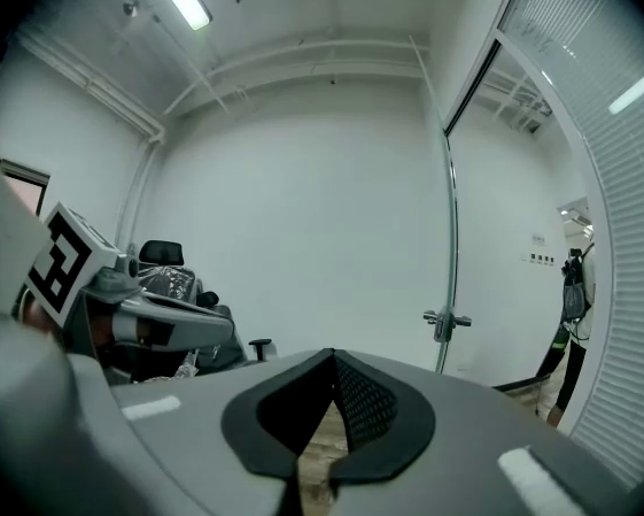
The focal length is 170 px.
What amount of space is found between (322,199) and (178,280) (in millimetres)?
1178

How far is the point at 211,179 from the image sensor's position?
159.0 cm

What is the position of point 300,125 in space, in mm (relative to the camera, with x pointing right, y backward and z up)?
(-231, -1478, 1287)

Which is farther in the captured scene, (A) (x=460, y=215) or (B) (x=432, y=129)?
(B) (x=432, y=129)

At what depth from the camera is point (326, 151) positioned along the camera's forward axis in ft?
4.564

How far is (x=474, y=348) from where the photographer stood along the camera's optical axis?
1.984 feet

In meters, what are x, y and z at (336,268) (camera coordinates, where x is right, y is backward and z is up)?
(0.108, -1.255, -0.075)

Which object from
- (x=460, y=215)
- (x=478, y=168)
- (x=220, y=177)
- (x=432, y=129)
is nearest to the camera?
(x=478, y=168)

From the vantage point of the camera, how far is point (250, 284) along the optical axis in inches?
54.04

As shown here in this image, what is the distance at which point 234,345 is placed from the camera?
1261 mm

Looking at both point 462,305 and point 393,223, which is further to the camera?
point 393,223

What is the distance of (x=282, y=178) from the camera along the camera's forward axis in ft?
4.693

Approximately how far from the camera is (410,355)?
105.4 cm

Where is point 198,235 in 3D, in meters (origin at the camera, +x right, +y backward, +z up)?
(-1.228, -1.538, 0.237)

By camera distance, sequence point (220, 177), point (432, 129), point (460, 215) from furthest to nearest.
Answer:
point (220, 177)
point (432, 129)
point (460, 215)

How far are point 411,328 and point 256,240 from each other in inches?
54.37

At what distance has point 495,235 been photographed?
583 mm

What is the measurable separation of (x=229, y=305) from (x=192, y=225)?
0.918 metres

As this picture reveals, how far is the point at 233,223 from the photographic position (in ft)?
4.816

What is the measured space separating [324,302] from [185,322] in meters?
1.168

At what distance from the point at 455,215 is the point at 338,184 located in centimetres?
89.4

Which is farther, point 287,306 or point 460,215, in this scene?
point 287,306

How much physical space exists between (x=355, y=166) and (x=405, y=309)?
3.913 feet
